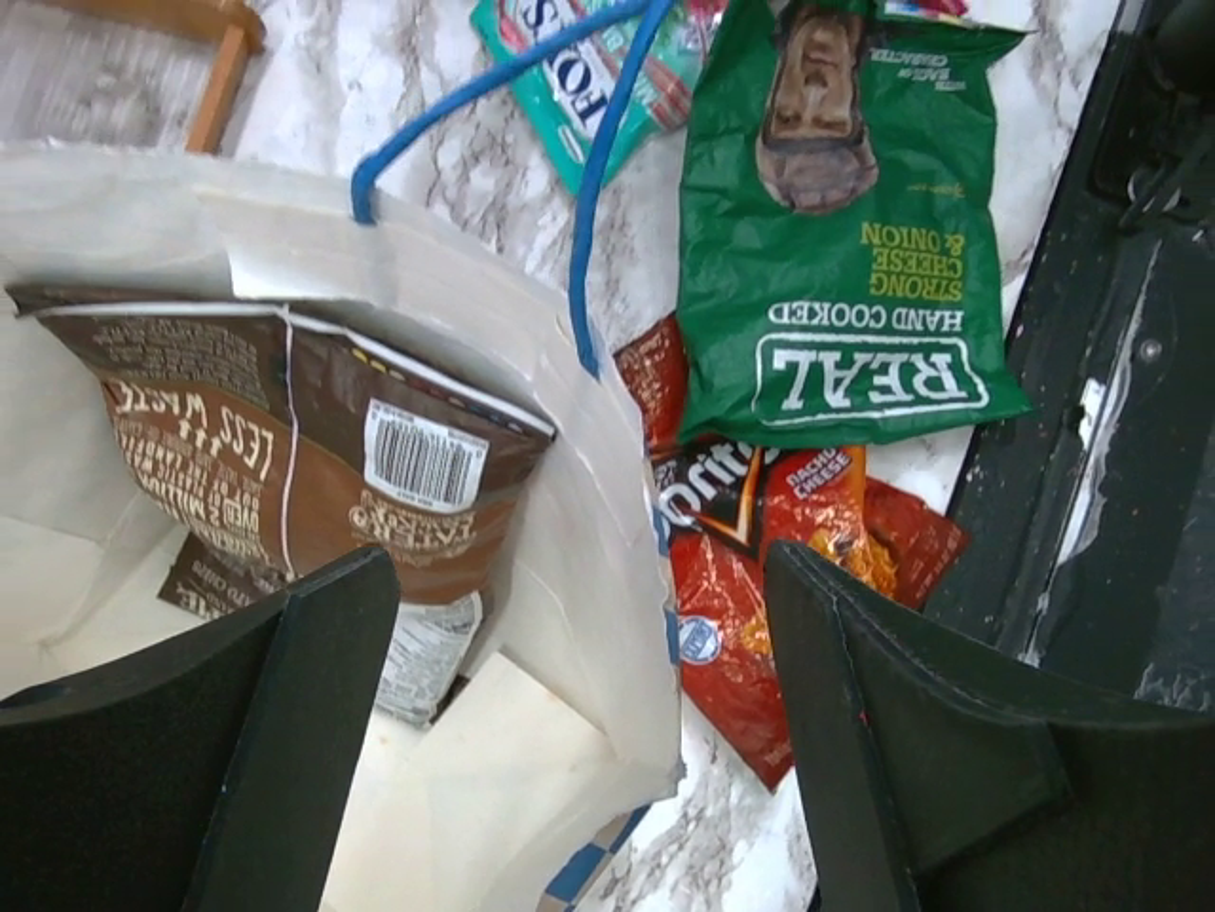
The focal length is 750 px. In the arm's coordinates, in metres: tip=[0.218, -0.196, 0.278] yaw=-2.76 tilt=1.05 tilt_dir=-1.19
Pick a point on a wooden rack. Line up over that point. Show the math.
Wooden rack: at (234, 38)
Where the gripper would land: (602, 583)
Offset right in the image ≈ -0.208 m
Offset up in the image ≈ 0.308 m
Image right, in the arm's axes = (cos(yaw), sin(yaw)) = (cos(-2.76), sin(-2.76)) = (-0.928, -0.372)
Image up, in the arm's axes = (-sin(yaw), cos(yaw)) = (0.372, -0.928)
Move = offset right · image right + offset up · image up = -0.208 · (-0.928, -0.372) + 0.308 · (0.372, -0.928) = (0.308, -0.208) m
New position = tip + move = (0.218, -0.196) + (0.308, -0.208) = (0.526, -0.404) m
Length of the move = √(0.308² + (-0.208)²) = 0.372 m
Already lined up (within 0.02 m)? 0.372 ≥ 0.02, so no
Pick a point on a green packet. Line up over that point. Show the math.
Green packet: at (838, 312)
Where the gripper would land: (602, 583)
Offset right in the image ≈ 0.126 m
Offset up in the image ≈ 0.140 m
Image right, in the arm's axes = (cos(yaw), sin(yaw)) = (cos(-2.76), sin(-2.76)) = (-0.928, -0.372)
Image up, in the arm's axes = (-sin(yaw), cos(yaw)) = (0.372, -0.928)
Move = offset right · image right + offset up · image up = 0.126 · (-0.928, -0.372) + 0.140 · (0.372, -0.928) = (-0.065, -0.177) m
New position = tip + move = (0.218, -0.196) + (-0.065, -0.177) = (0.153, -0.373) m
Length of the move = √((-0.065)² + (-0.177)²) = 0.189 m
Already lined up (within 0.02 m)? 0.189 ≥ 0.02, so no
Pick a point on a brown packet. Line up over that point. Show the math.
Brown packet: at (293, 437)
Where the gripper would land: (602, 583)
Offset right in the image ≈ -0.104 m
Offset up in the image ≈ 0.047 m
Image right, in the arm's axes = (cos(yaw), sin(yaw)) = (cos(-2.76), sin(-2.76)) = (-0.928, -0.372)
Image up, in the arm's axes = (-sin(yaw), cos(yaw)) = (0.372, -0.928)
Move = offset right · image right + offset up · image up = -0.104 · (-0.928, -0.372) + 0.047 · (0.372, -0.928) = (0.114, -0.005) m
New position = tip + move = (0.218, -0.196) + (0.114, -0.005) = (0.332, -0.201) m
Length of the move = √(0.114² + (-0.005)²) = 0.114 m
Already lined up (within 0.02 m)? 0.114 ≥ 0.02, so no
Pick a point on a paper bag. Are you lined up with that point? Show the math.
Paper bag: at (466, 812)
Where the gripper would land: (602, 583)
Offset right in the image ≈ -0.074 m
Offset up in the image ≈ -0.119 m
Image right, in the arm's axes = (cos(yaw), sin(yaw)) = (cos(-2.76), sin(-2.76)) = (-0.928, -0.372)
Image up, in the arm's axes = (-sin(yaw), cos(yaw)) = (0.372, -0.928)
Move = offset right · image right + offset up · image up = -0.074 · (-0.928, -0.372) + (-0.119) · (0.372, -0.928) = (0.024, 0.138) m
New position = tip + move = (0.218, -0.196) + (0.024, 0.138) = (0.242, -0.058) m
Length of the move = √(0.024² + 0.138²) = 0.140 m
Lined up (within 0.02 m)? 0.140 ≥ 0.02, so no
